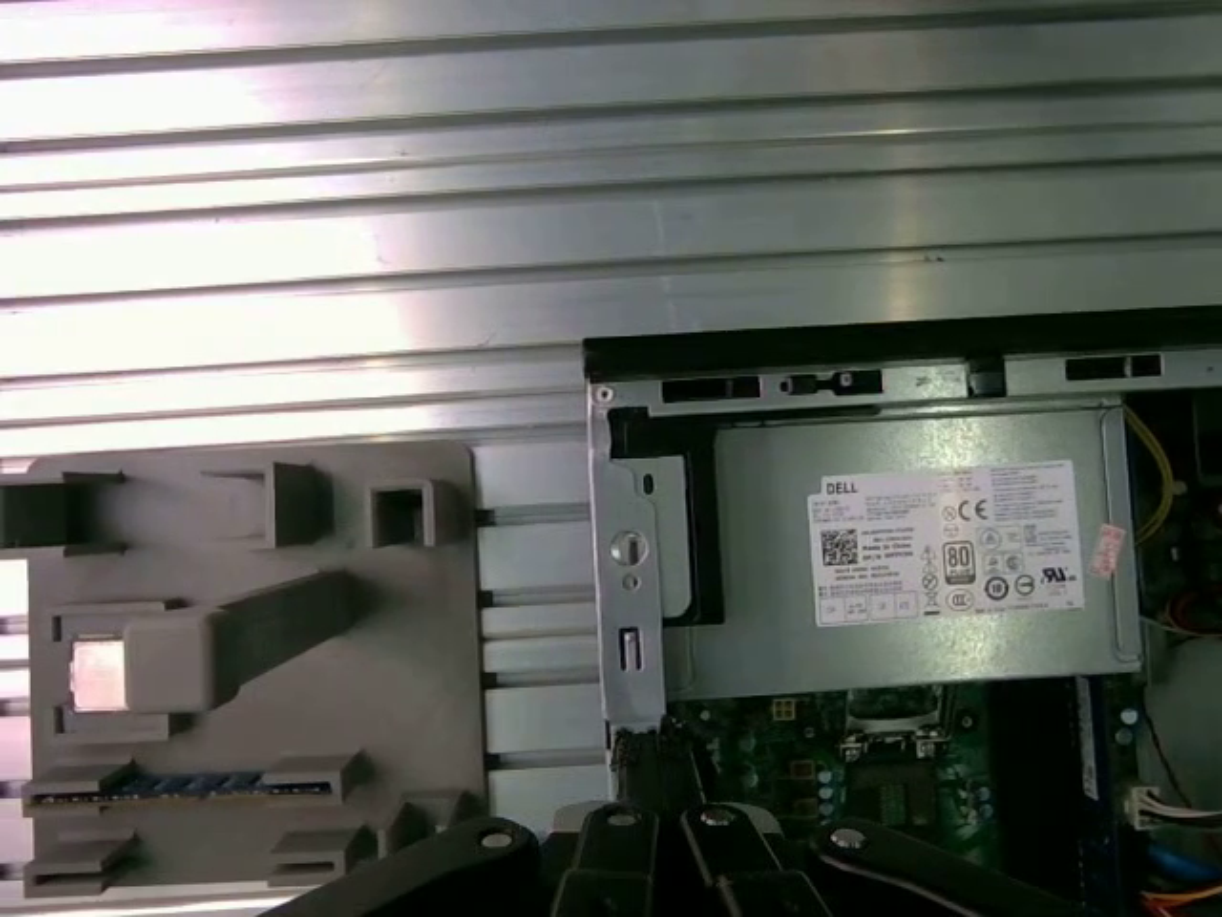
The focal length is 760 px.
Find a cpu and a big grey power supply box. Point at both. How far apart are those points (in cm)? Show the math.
Cpu: pixel (100, 681), depth ≈ 34.9 cm
Big grey power supply box: pixel (896, 553), depth ≈ 21.4 cm
Gap in the image plane ≈ 32.9 cm
Depth gap = 34.9 - 21.4 = 13.5 cm
Straight-line distance = √(gap in the image plane² + depth gap²) = √(32.9² + 13.5²) = 35.6 cm
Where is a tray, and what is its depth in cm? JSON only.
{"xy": [413, 648], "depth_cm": 36.5}
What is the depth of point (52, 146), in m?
0.379
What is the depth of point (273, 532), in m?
0.326
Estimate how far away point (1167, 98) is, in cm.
38.0
